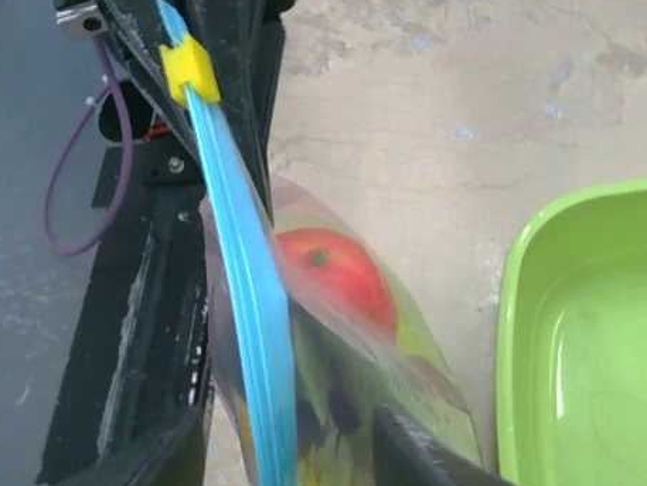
Measured from the camera, the point at (258, 84) is 189mm away.
The real-world distance between the point at (138, 454) and the point at (48, 21) is approximately 714mm.
Of the point at (276, 143) and the point at (13, 17), nearest the camera position is the point at (276, 143).
Of the point at (138, 454) and the point at (108, 132), the one sitting further away is the point at (108, 132).
Comparing how far the point at (48, 21) and the point at (470, 143) are from the camera, the farther is the point at (48, 21).
The segment joining the point at (276, 143) and the point at (13, 17) has a length of 411mm.
The straight-line distance between the point at (108, 132) and the point at (258, 84) is 433mm.
